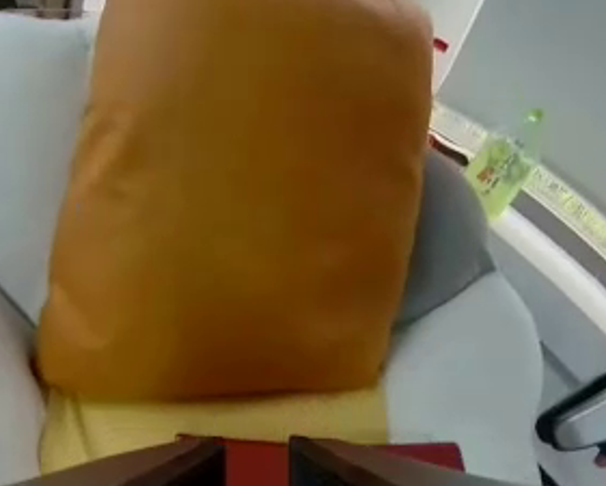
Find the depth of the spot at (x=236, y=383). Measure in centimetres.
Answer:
27.2 centimetres.
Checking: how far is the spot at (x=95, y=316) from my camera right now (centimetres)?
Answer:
20.6 centimetres.
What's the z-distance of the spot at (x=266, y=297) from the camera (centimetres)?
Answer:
26.0 centimetres.
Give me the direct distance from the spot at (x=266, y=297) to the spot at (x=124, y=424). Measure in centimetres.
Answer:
16.5 centimetres.
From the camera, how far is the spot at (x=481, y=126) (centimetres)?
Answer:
68.4 centimetres.
